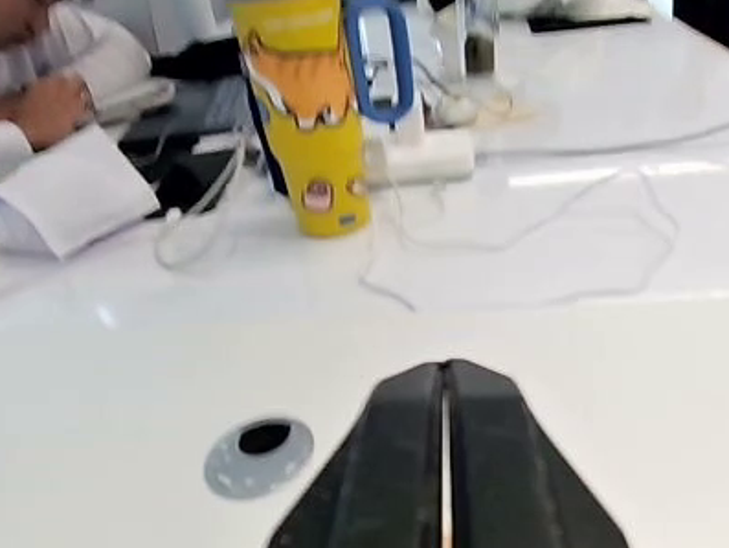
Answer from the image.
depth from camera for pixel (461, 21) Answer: Roughly 946 millimeters.
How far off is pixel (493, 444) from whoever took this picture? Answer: Roughly 66 millimeters.
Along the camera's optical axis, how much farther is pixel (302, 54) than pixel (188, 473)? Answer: Roughly 144 millimeters.
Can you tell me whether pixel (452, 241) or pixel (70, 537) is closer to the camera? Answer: Pixel (70, 537).
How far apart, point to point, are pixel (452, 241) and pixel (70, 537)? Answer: Roughly 337 millimeters.
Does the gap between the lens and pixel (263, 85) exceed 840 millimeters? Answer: No.
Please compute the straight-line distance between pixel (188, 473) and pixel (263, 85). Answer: Roughly 301 millimeters.
